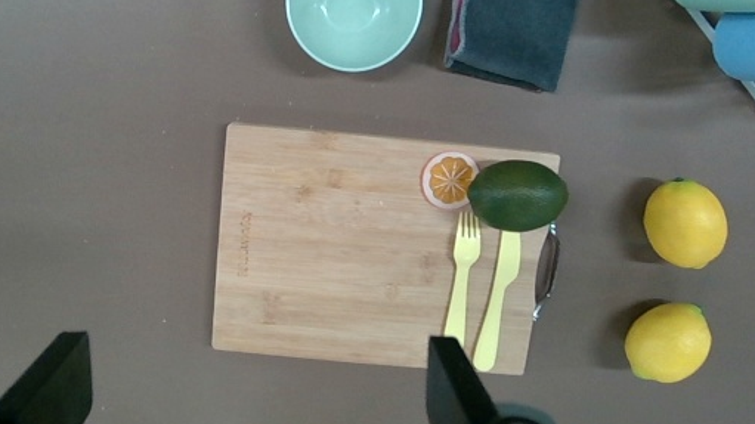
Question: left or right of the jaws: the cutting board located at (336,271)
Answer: right

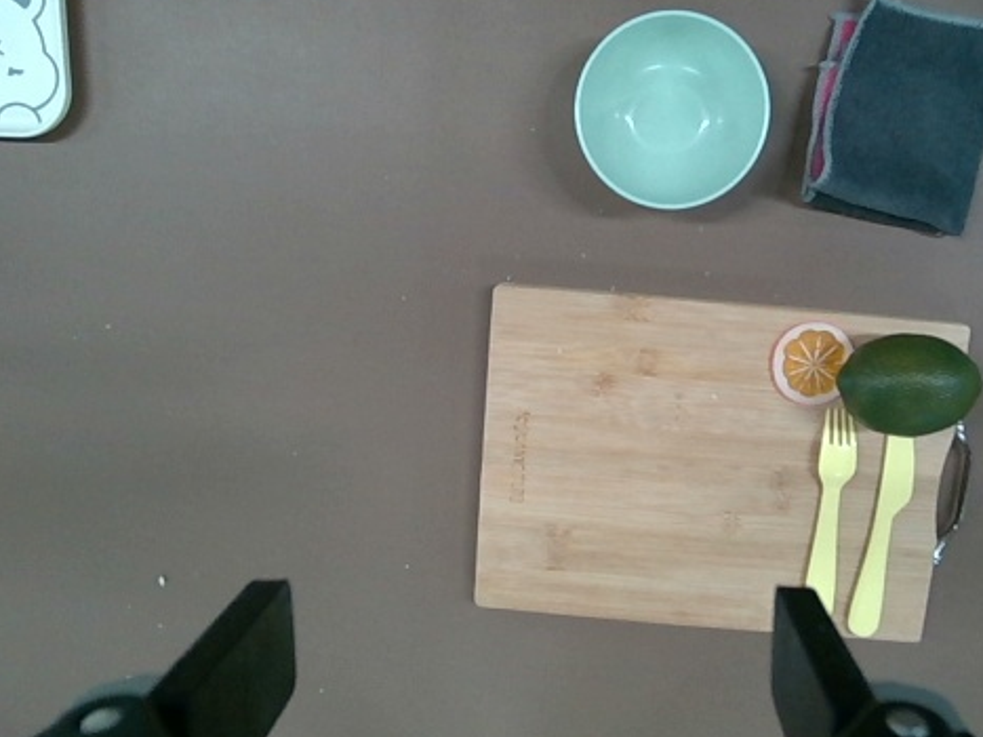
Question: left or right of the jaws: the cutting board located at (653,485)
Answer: right

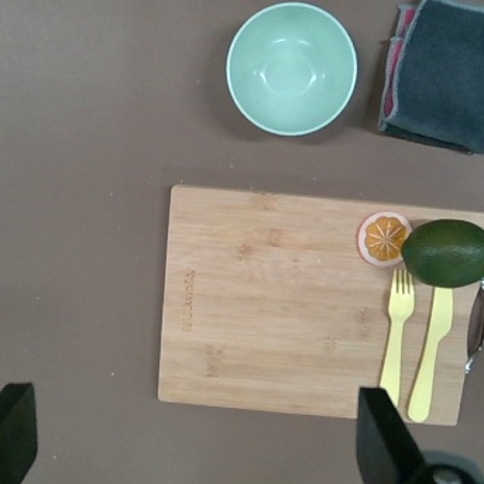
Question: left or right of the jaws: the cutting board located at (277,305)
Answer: right

